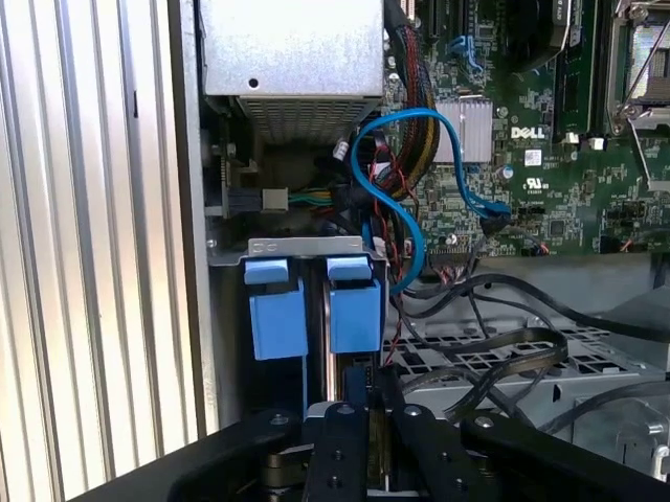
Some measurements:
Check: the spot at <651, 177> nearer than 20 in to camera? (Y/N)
Y
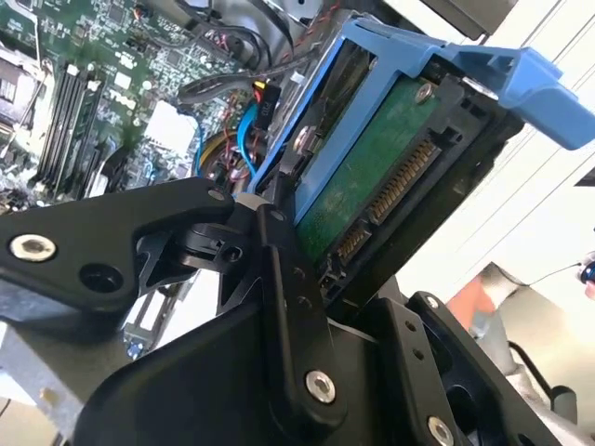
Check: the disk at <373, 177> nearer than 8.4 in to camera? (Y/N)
Y
